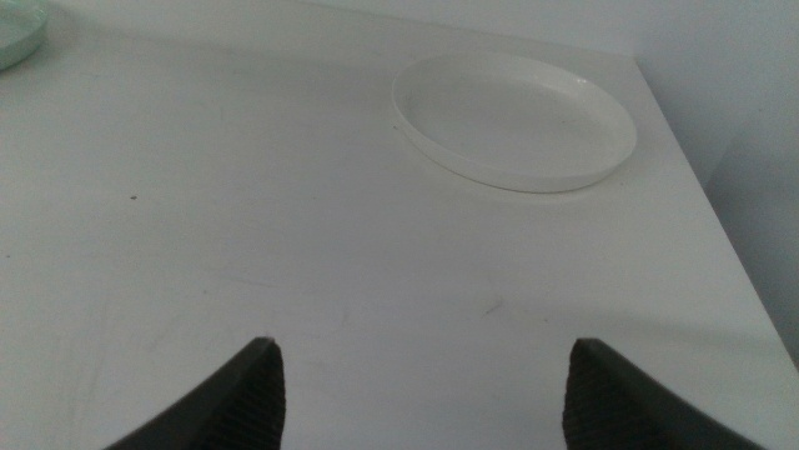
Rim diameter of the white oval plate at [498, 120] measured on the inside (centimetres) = 17.6
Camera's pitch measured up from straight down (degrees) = 51
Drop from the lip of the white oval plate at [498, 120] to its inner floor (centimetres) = 1.6
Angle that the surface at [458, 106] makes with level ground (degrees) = 1
